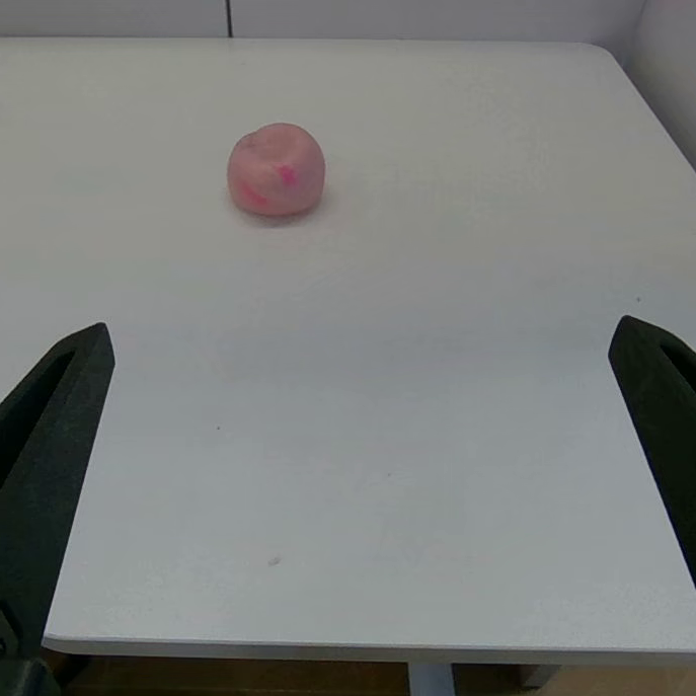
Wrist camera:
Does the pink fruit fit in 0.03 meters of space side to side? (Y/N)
N
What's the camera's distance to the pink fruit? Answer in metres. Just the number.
0.391
